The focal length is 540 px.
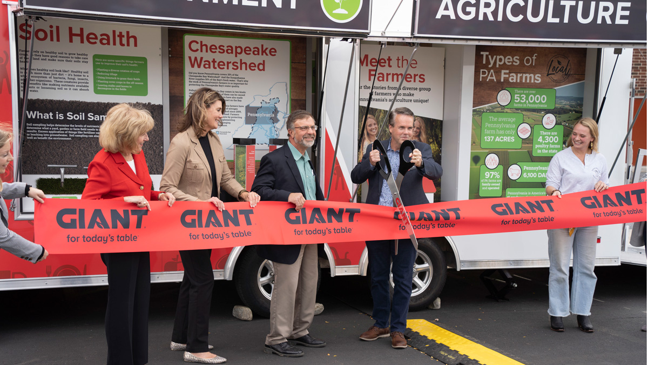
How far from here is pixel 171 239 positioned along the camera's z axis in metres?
3.96

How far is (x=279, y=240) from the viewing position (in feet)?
13.7

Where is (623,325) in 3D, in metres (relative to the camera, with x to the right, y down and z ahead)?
(2.96, 1.41, 5.28)

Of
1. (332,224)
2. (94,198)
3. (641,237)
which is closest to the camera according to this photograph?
(94,198)

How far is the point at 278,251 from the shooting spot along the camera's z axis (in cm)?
418

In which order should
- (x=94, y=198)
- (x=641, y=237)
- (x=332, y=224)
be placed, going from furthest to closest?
(x=641, y=237) → (x=332, y=224) → (x=94, y=198)

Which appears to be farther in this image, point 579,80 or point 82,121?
point 579,80

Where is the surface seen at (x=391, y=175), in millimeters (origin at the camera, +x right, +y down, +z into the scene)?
(534, -56, 4254)

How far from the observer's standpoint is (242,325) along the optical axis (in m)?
5.12

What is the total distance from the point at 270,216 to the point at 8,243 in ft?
5.96

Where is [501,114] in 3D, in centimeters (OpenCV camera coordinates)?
(188, -71, 565)

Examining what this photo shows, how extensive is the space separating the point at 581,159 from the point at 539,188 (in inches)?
33.5

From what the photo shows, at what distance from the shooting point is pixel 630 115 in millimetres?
5707

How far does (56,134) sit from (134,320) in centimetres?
208

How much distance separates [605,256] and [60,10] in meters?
5.71

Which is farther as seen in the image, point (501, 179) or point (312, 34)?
point (501, 179)

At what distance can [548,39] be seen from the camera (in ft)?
15.9

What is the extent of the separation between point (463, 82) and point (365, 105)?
1034 mm

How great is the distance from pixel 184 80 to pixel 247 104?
2.07 ft

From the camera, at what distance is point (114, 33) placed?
4.80 metres

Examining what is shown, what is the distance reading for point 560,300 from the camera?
5.00 meters

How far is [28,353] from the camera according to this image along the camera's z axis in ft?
14.2

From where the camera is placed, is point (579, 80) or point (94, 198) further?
point (579, 80)
